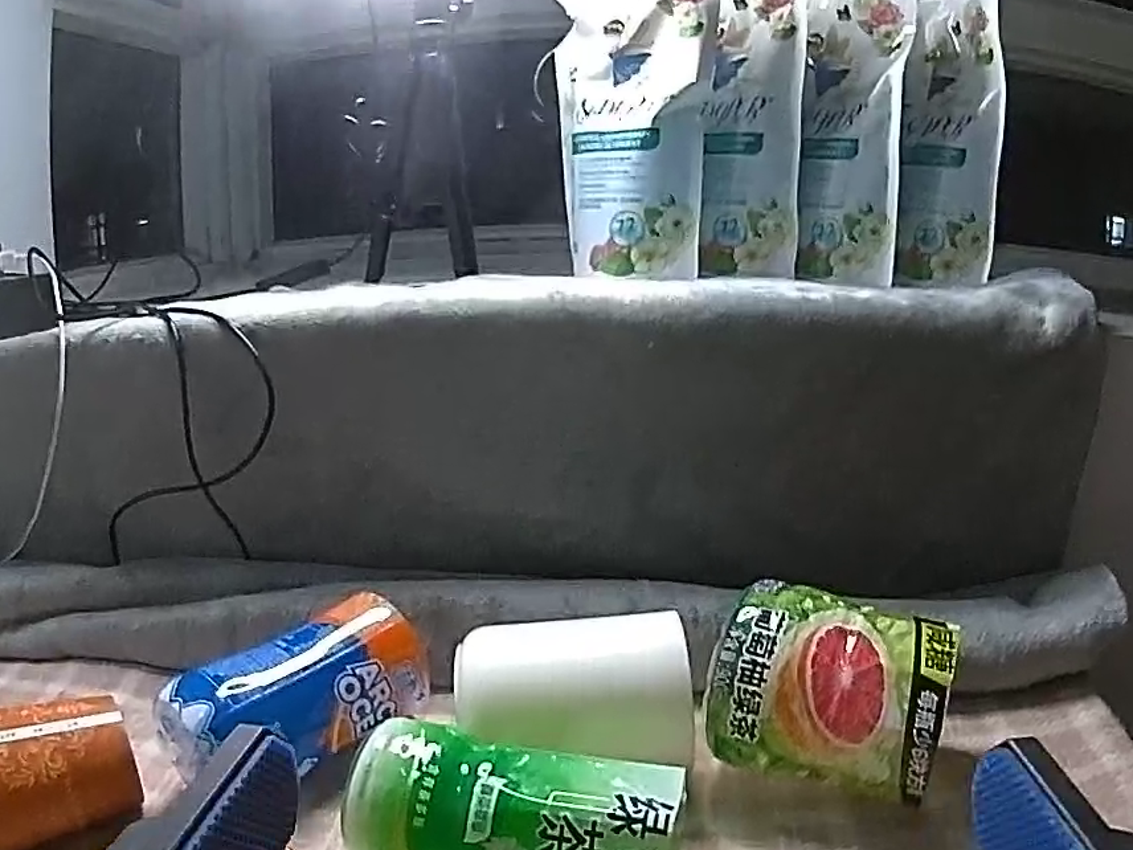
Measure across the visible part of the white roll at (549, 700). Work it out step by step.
Real size ≈ 9.4 cm
Opposite edges: (455, 708), (691, 688)
Size in pixels = √((691 - 455)² + (708 - 688)²) = 237 px
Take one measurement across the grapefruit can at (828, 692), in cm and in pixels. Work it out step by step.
Real size ≈ 7.3 cm
Opposite edges: (809, 774), (850, 600)
Size in pixels = √((850 - 809)² + (774 - 600)²) = 179 px
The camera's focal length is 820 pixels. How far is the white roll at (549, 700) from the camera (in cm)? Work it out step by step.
Distance = focal length · real size / size in pixels = 820 · 9.4 / 237 = 32.5 cm
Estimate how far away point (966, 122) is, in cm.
46.8
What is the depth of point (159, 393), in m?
0.409
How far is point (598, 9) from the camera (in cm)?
46.6
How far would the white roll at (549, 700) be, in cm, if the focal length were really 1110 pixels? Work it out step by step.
Distance = focal length · real size / size in pixels = 1110 · 9.4 / 237 = 44.0 cm
